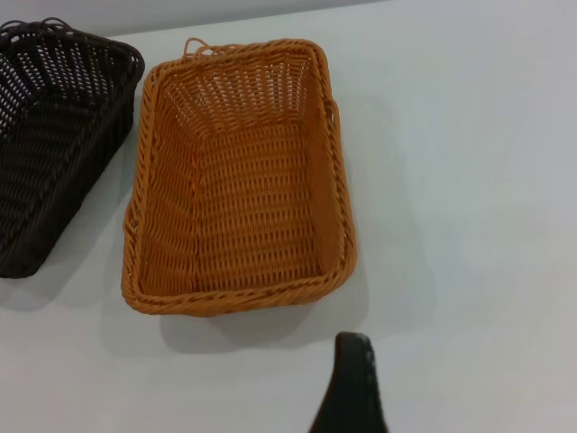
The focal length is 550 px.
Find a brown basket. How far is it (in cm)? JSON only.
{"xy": [239, 181], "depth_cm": 58.8}
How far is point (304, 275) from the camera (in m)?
0.518
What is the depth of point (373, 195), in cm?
55.9
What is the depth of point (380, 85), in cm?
63.4
